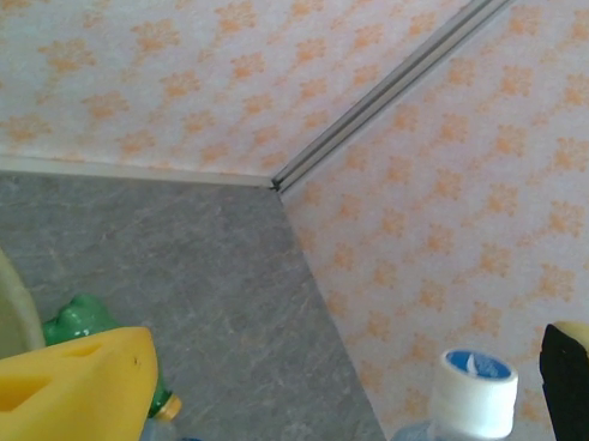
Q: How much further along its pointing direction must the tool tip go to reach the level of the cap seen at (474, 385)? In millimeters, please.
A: Something like 49 mm.
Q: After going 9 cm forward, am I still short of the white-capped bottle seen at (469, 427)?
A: no
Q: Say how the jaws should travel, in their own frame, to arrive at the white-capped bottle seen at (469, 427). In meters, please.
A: Move the gripper 0.044 m to the right, 0.082 m down and 0.042 m forward.
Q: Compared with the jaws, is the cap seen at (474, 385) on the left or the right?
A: For the cap seen at (474, 385), it's right.
